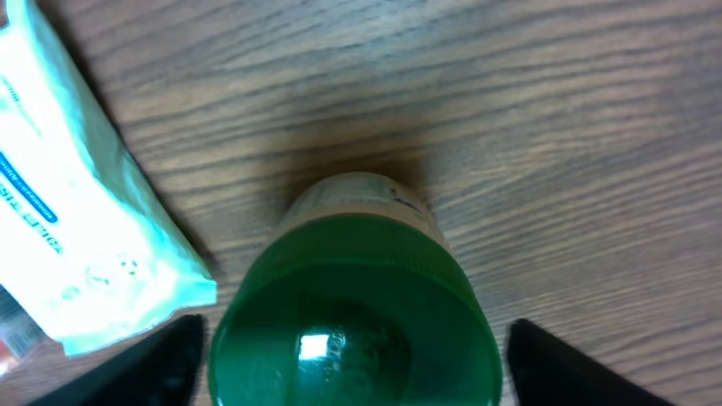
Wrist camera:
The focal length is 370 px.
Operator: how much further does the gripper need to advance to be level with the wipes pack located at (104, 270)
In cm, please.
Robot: Close to 4.8 centimetres.
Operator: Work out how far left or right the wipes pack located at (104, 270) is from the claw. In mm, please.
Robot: Close to 101 millimetres left.
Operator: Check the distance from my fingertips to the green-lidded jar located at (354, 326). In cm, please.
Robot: 2.7 centimetres.
